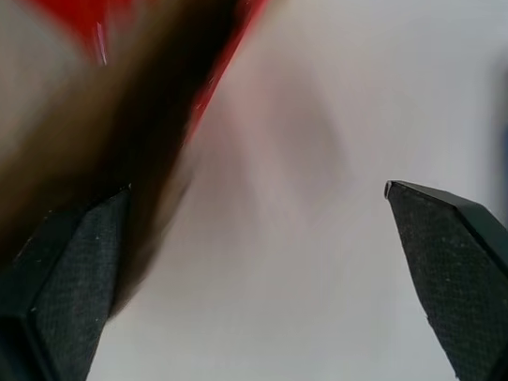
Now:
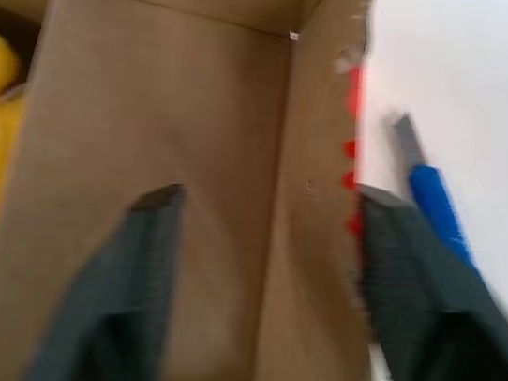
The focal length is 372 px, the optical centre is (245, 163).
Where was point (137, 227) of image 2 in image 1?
on the gripper
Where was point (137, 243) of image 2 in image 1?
on the gripper
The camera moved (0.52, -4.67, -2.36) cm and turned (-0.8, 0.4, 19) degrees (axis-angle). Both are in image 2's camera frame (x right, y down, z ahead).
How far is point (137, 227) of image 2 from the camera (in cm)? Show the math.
In image 1: it moves with the camera, so can't triangulate
Depth ≈ 7.3 cm
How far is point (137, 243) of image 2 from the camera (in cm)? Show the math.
In image 1: it moves with the camera, so can't triangulate
Depth ≈ 7.0 cm
